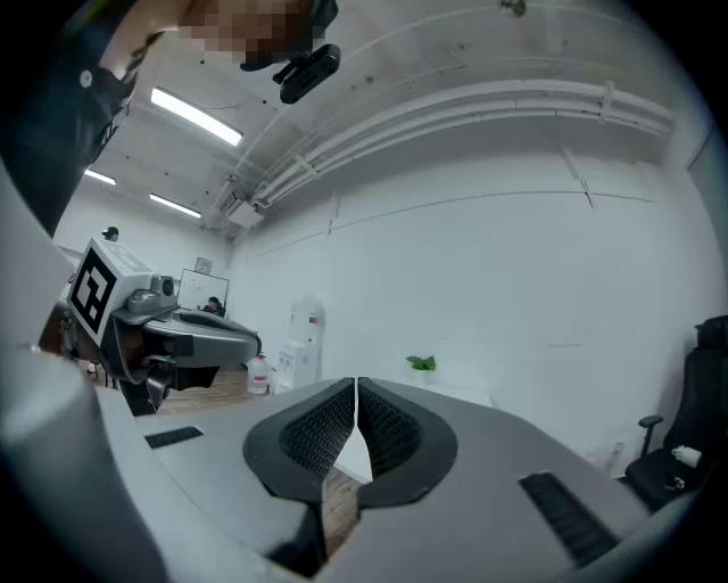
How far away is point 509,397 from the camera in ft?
2.442

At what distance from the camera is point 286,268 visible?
89.43 inches

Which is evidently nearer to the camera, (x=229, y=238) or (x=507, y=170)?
(x=507, y=170)

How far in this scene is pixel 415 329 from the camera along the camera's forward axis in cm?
117.1

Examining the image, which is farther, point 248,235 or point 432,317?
point 248,235

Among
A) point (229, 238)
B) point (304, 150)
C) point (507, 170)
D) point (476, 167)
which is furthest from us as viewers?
point (229, 238)

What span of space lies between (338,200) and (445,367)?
2.061 meters

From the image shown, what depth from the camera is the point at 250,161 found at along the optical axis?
79.32 inches

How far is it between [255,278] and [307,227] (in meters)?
1.464

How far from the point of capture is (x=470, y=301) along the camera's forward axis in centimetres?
101.6

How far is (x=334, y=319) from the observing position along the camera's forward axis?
1593mm

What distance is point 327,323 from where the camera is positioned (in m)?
1.633

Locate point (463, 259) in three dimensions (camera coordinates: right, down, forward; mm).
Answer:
(690, -214, 1092)

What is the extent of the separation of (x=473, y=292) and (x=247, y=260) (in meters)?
3.943

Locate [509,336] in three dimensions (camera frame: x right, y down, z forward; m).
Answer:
(0.869, 0.280, 0.838)

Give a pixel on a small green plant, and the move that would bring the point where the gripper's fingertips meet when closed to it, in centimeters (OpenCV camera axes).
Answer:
(422, 364), offset (37.9, 42.4, 90.9)

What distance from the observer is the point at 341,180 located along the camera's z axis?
81.30 inches

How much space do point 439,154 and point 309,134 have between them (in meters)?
1.571
